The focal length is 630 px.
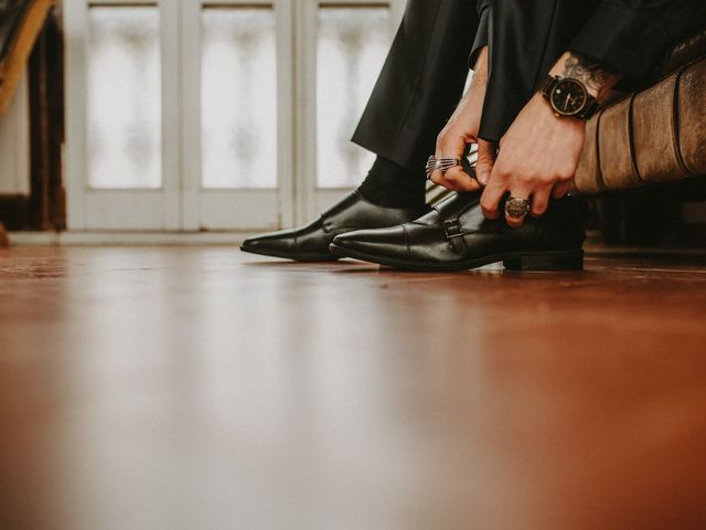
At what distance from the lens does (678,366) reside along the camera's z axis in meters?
0.28

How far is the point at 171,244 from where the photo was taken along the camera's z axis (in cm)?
283

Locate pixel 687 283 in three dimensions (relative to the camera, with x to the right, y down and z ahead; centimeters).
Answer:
(37, 2, 70)

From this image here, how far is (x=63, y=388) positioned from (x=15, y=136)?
3053 millimetres

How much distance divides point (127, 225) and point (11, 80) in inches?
30.7

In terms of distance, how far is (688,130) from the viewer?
3.26 ft

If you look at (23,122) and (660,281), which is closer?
(660,281)

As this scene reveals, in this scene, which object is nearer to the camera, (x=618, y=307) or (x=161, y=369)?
(x=161, y=369)

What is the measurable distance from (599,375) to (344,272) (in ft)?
2.05

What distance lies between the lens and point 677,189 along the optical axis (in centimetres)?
134

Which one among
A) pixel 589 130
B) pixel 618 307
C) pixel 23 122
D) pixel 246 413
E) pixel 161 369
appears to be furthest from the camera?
pixel 23 122

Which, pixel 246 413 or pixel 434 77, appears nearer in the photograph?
pixel 246 413

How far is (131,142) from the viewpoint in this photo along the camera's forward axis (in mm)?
2945

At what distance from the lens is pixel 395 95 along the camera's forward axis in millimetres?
1027

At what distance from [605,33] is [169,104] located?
8.24 feet

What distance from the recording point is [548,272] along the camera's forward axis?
869 mm

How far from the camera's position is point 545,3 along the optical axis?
2.59 ft

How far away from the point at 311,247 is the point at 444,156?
32cm

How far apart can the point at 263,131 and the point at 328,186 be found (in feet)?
1.32

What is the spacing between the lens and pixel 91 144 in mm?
2943

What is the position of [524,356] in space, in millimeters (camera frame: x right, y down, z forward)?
(82, 43, 299)

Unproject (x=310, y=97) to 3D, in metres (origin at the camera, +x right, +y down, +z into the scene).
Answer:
(-0.20, -0.78, 2.91)

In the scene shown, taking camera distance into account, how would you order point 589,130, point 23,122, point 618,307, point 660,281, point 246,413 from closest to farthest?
1. point 246,413
2. point 618,307
3. point 660,281
4. point 589,130
5. point 23,122
